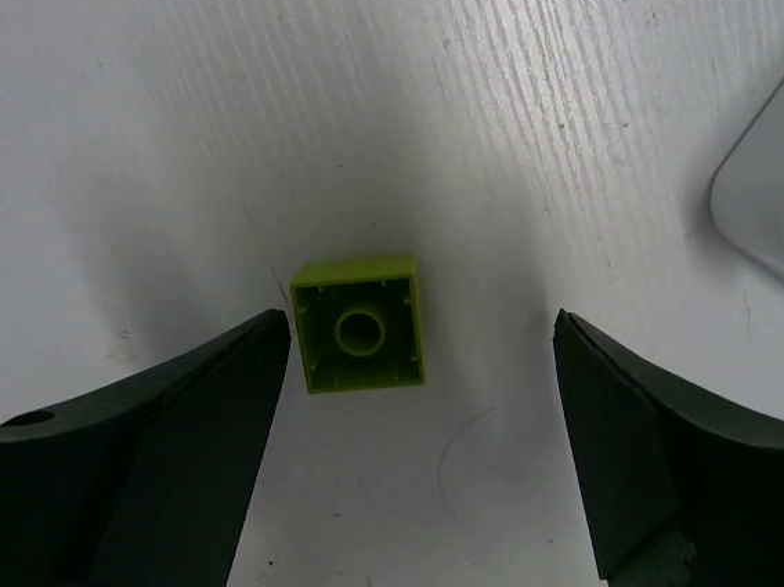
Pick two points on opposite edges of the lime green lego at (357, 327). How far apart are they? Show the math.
Physical size ~ 3.5 cm
Endpoints: (352, 259), (362, 389)
Size in pixels = sqrt((362 - 352)**2 + (389 - 259)**2) = 130 px
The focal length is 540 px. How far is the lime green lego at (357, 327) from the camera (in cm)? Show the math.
Depth = focal length * physical size / size in pixels = 540 * 3.5 / 130 = 14.5 cm
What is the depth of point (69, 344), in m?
0.163
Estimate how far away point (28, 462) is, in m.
0.056
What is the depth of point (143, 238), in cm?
15.4
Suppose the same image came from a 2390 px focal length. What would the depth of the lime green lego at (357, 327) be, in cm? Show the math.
Depth = focal length * physical size / size in pixels = 2390 * 3.5 / 130 = 64.3 cm
